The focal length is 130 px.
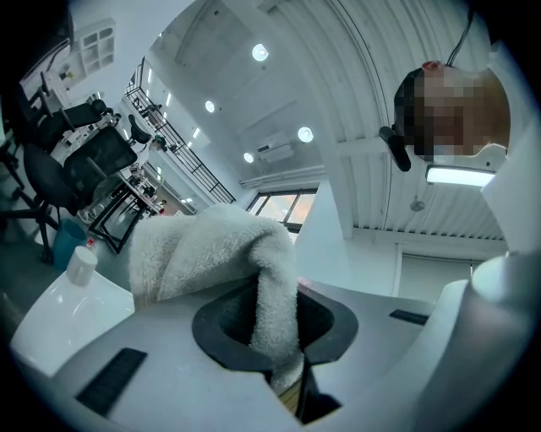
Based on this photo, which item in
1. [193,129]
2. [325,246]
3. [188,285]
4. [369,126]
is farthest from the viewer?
[193,129]

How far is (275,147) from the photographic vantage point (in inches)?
150.00

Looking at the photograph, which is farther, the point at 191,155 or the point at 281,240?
the point at 191,155

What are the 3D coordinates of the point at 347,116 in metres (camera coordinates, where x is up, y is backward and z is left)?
(0.939, -0.950, -0.743)

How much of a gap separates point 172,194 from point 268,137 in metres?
3.890

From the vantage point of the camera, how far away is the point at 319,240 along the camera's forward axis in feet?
8.670

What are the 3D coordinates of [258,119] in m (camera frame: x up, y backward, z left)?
(2.748, -3.218, 0.341)

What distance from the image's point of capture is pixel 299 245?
9.220 feet

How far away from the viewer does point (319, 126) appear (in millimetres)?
1050

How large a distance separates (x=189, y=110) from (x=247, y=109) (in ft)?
6.815

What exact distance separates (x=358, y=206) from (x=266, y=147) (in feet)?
10.525

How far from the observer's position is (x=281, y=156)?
3.940m

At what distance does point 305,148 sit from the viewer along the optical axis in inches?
137.25

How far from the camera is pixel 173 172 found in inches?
142.42

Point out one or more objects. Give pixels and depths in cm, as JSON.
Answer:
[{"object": "white terry cloth", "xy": [211, 249], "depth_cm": 7.4}]

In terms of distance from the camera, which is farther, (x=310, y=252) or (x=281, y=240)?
(x=310, y=252)

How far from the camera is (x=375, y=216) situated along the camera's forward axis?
178.7 centimetres

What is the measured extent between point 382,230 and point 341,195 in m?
1.379
